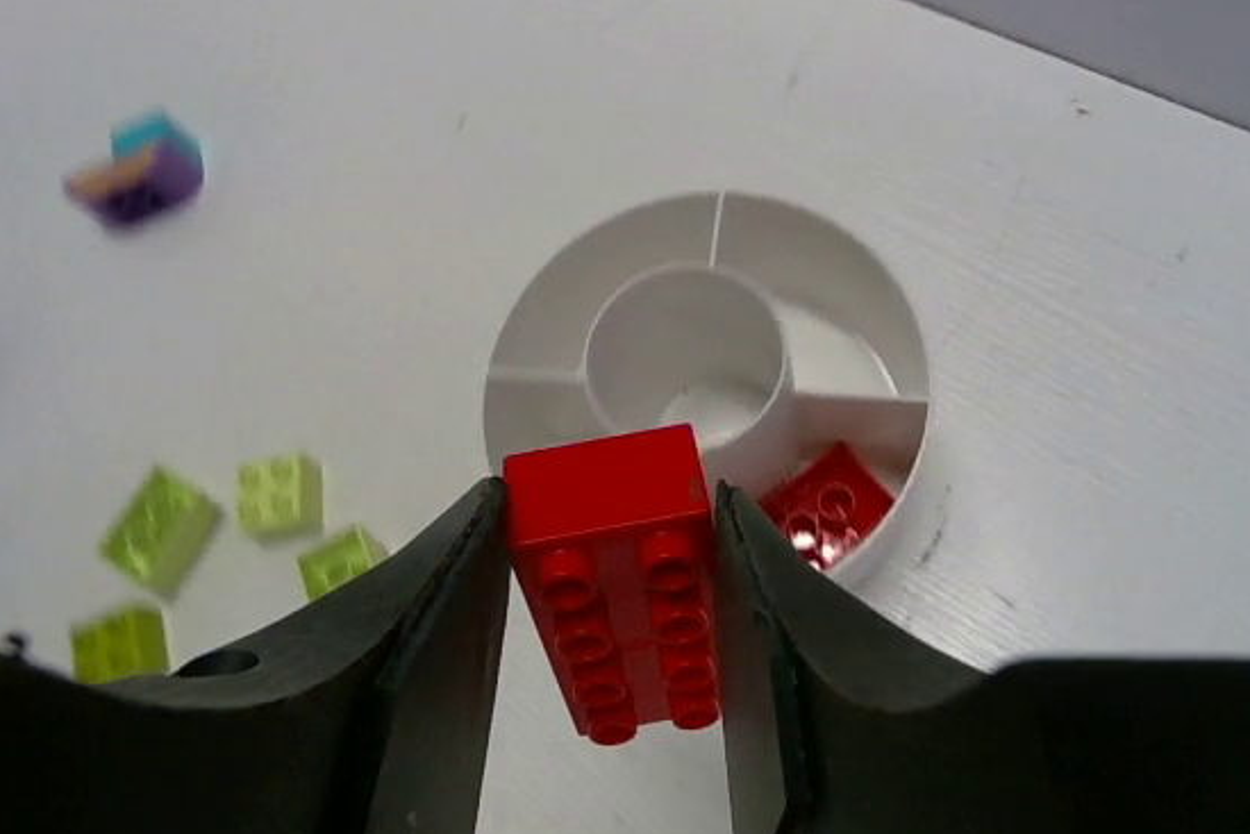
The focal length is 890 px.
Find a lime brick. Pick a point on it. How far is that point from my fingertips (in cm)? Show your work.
Where the fingertips would meet: pixel (615, 505), depth ≈ 14.9 cm
Lime brick: pixel (155, 541), depth ≈ 39.7 cm
Ahead = object depth − fingertip depth = 39.7 − 14.9 = 24.8 cm
Right of the fingertips ≈ -21.7 cm
Down from the fingertips ≈ 4.4 cm
Total distance = √(ahead² + right² + down²) = √(24.8² + (-21.7)² + 4.4²) = 33.2 cm
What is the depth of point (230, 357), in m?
0.449
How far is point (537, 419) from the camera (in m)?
0.315
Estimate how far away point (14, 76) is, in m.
0.566
